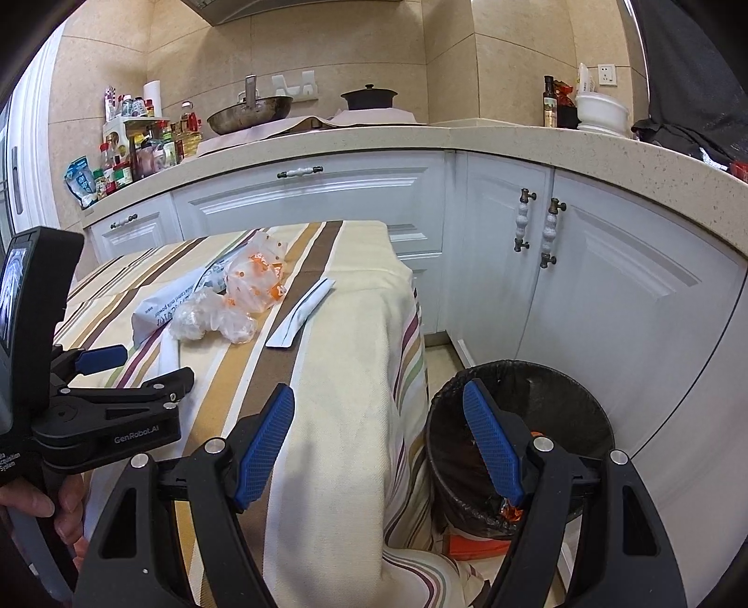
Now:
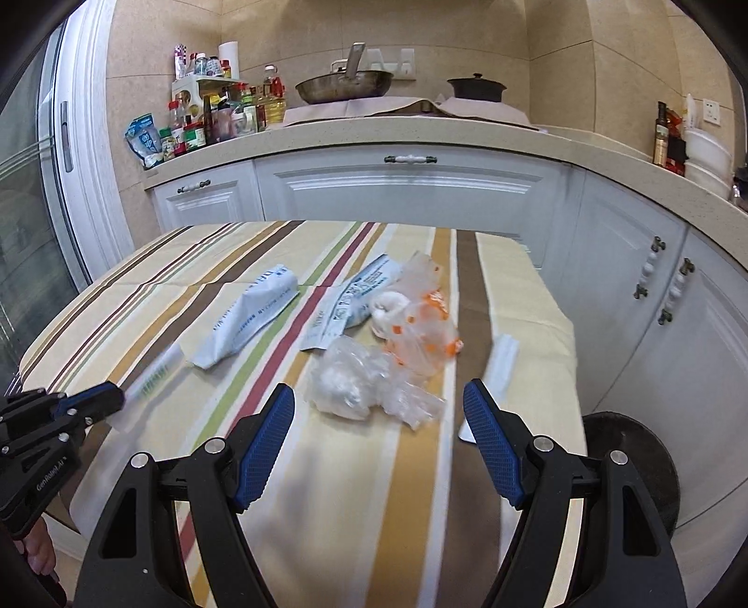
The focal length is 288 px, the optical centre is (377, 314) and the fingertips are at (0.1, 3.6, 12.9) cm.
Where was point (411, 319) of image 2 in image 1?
[241, 274]
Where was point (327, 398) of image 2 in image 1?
[179, 326]
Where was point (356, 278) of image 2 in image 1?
[220, 260]
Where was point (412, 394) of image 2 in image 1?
[230, 316]
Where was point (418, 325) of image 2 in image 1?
[249, 278]
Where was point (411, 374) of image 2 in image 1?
[239, 310]
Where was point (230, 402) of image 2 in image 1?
[137, 363]
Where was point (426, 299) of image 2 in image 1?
[252, 258]
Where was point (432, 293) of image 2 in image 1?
[257, 253]
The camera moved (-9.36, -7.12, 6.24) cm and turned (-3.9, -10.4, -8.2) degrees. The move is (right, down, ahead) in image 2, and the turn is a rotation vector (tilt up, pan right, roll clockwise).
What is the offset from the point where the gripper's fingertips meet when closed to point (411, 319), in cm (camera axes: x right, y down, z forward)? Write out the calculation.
Match in image 1: (241, 274)
Lens distortion: too large to triangulate
Depth by eye ≈ 19.0 cm
Right of the camera = (x - centre x) × depth / focal length = (411 - 377) × 19.0 / 288 = 2.2 cm
Down from the camera = (y - centre y) × depth / focal length = (319 - 314) × 19.0 / 288 = 0.3 cm
From the fingertips = (right, down, depth) - fingertips = (2.2, 0.3, 19.0) - (0.1, 3.6, 12.9) = (2.1, -3.3, 6.1) cm
Between the fingers? no
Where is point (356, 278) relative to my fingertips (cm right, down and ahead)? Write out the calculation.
Match in image 1: (220, 260)
Lens distortion: too large to triangulate
Depth by eye ≈ 24.4 cm
Right of the camera = (x - centre x) × depth / focal length = (356 - 377) × 24.4 / 288 = -1.8 cm
Down from the camera = (y - centre y) × depth / focal length = (278 - 314) × 24.4 / 288 = -3.0 cm
From the fingertips = (right, down, depth) - fingertips = (-1.8, -3.0, 24.4) - (0.1, 3.6, 12.9) = (-1.9, -6.6, 11.5) cm
Between the fingers? no
